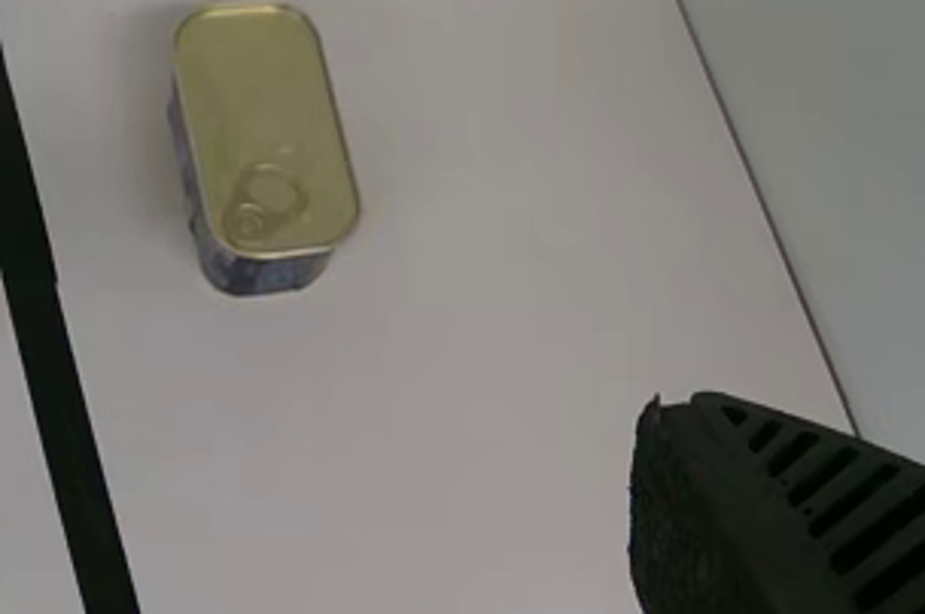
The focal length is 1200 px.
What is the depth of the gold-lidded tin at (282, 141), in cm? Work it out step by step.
Real span ≈ 5.9 cm
Endpoints: (181, 160), (343, 130)
Span in the image = √((343 - 181)² + (160 - 130)²) = 165 px
Depth = focal length × real span / span in the image = 1200 × 5.9 / 165 = 42.9 cm
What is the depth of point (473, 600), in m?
0.436
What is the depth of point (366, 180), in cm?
48.3
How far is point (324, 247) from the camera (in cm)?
42.0
